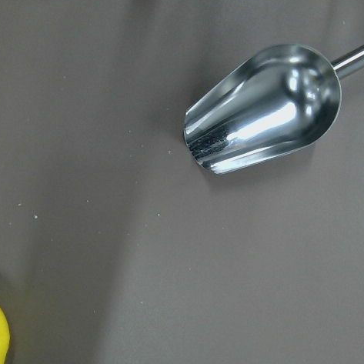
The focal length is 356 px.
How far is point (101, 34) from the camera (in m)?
0.354
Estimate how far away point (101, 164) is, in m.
0.351
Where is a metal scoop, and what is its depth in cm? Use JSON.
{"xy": [267, 109], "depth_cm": 34.4}
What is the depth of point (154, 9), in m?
0.358
